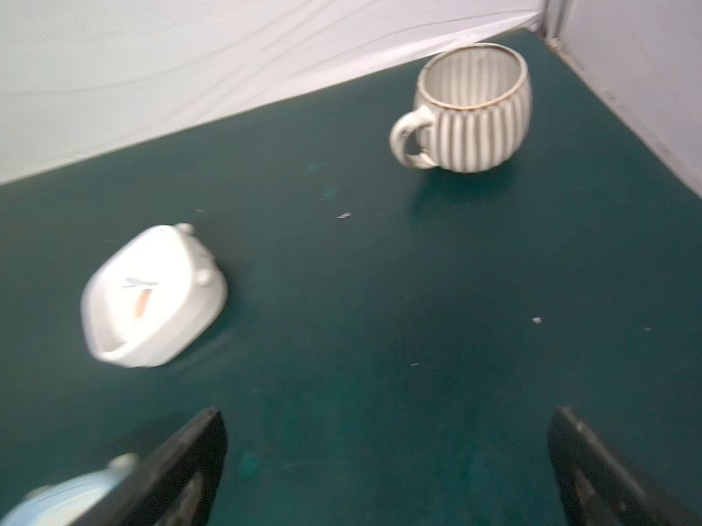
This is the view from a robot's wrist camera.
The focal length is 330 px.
How far apart are the jaw tips and the white alarm @ (151, 295)? (Unit: mm) Reply in plain English.

Estimated at 259 mm.

How long is a straight line from the fingertips to the blue alarm @ (52, 509)? (Unit: mm) Reply in plain English.

239 mm in a straight line.

How far should the end effector advance along its axis to be level with the striped mug? (Unit: mm) Reply in plain English.

Around 229 mm to go.

how far is the striped mug off the gripper centerline, left or right? (Unit: mm) Reply in plain English.

Roughly 75 mm right.

